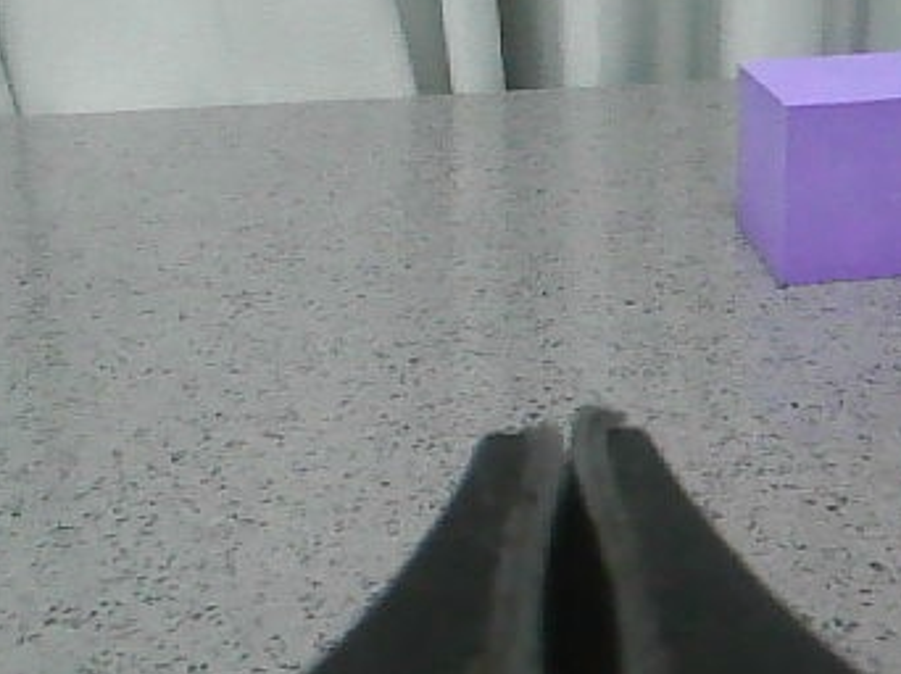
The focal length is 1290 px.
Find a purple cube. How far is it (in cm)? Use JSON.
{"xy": [854, 140], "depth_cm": 39.7}
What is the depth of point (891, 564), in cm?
27.2
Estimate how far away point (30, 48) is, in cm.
64.2
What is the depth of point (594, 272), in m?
0.428
